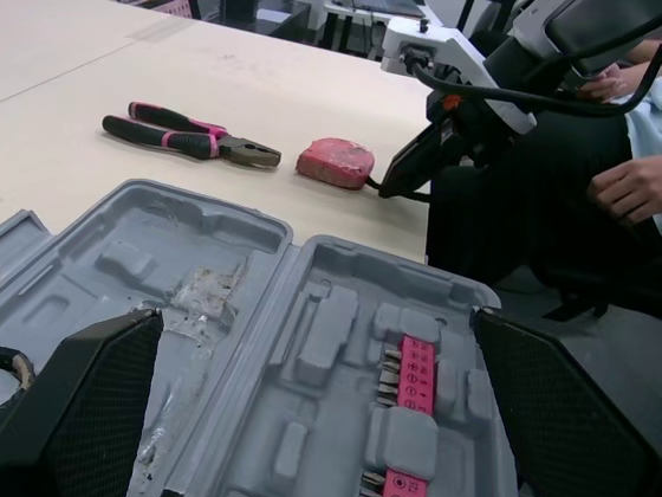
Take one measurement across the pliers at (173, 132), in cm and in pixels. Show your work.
Physical size ≈ 15.5 cm
Edges: (109, 115), (279, 160)
Size in pixels = √((279 - 109)² + (160 - 115)²) = 176 px
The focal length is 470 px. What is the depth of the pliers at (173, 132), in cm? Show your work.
Distance from the camera = focal length × physical size / size in pixels = 470 × 15.5 / 176 = 41.4 cm
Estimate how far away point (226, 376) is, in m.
0.216
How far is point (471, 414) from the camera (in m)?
0.214
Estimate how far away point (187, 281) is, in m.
0.271
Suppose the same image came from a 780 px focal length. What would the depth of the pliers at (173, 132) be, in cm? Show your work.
Distance from the camera = focal length × physical size / size in pixels = 780 × 15.5 / 176 = 68.7 cm
